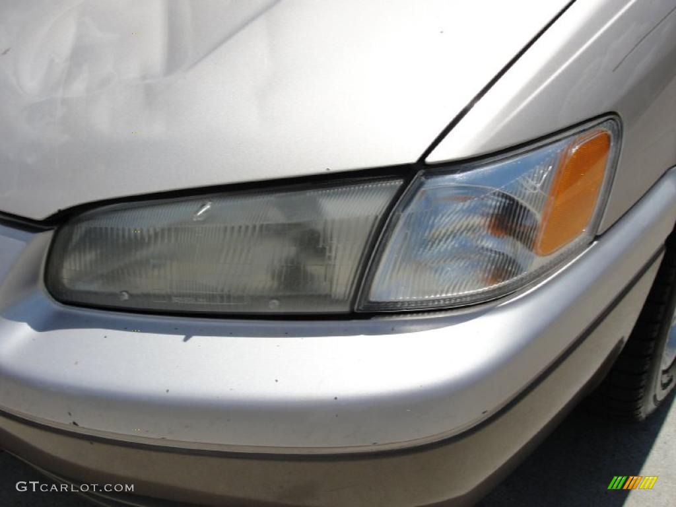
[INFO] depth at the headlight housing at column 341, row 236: 1.30 metres.
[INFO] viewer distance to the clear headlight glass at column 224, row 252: 1.33 metres.
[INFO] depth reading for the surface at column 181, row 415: 1.26 metres.
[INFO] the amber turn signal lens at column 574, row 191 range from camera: 1.34 metres.
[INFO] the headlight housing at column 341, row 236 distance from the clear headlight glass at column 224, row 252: 0.14 metres.
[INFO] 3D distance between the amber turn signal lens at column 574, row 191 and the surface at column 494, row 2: 0.26 metres.
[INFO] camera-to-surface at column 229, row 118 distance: 1.35 metres.
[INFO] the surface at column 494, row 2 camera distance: 1.41 metres.
